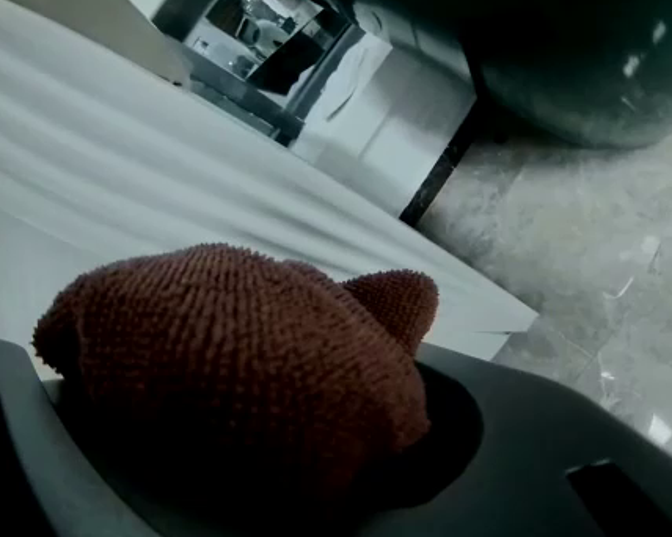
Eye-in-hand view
Say which is nearer to the lens: the spot at column 253, row 143 or the spot at column 537, row 201. It looks like the spot at column 253, row 143 is nearer.
Say which is nearer to the lens: the spot at column 441, row 259 or the spot at column 548, row 308. It looks like the spot at column 441, row 259 is nearer.
Say which is nearer to the lens: the spot at column 387, row 250 or the spot at column 553, row 154. It looks like the spot at column 387, row 250 is nearer.
Need depth of the spot at column 506, row 327 from the camera. Answer in m. Roughly 0.307 meters.
